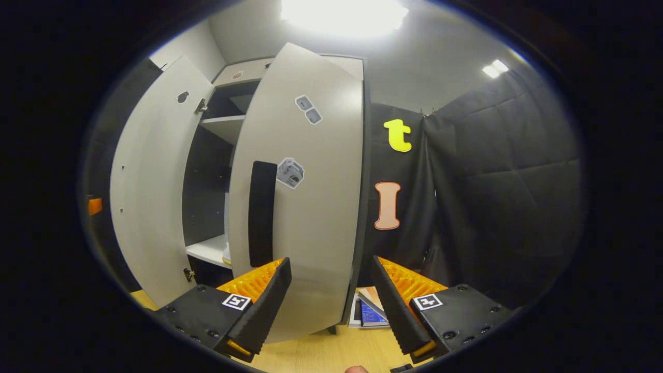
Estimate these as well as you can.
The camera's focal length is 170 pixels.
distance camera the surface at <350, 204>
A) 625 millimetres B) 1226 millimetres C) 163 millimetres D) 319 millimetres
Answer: D) 319 millimetres
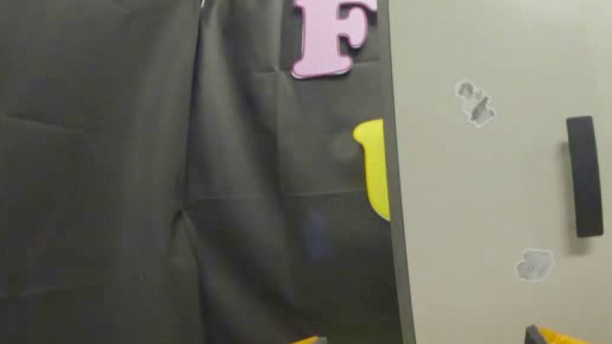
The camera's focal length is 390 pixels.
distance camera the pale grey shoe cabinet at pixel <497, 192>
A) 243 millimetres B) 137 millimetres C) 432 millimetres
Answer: C) 432 millimetres
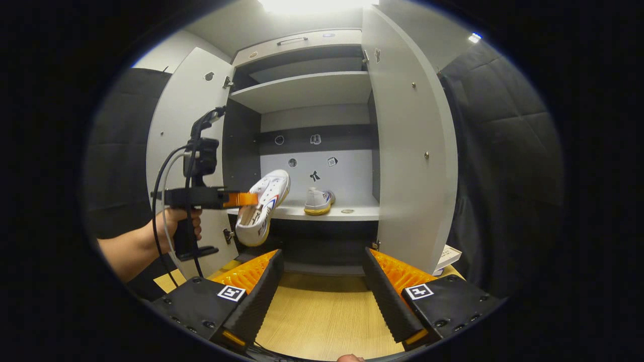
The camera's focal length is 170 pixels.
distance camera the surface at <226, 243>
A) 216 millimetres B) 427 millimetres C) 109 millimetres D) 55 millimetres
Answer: B) 427 millimetres
